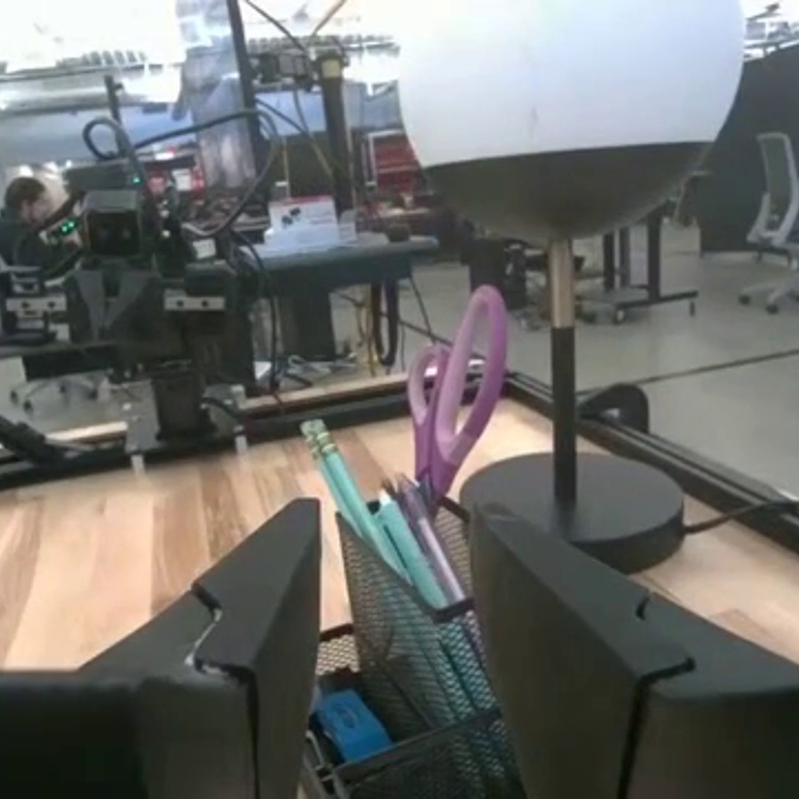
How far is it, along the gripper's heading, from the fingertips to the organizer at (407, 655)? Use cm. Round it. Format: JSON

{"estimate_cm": 15}

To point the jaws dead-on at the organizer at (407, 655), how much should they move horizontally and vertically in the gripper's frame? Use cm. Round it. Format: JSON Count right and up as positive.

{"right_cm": 2, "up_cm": -15}

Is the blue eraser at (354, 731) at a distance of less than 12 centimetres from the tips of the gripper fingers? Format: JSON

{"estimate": false}

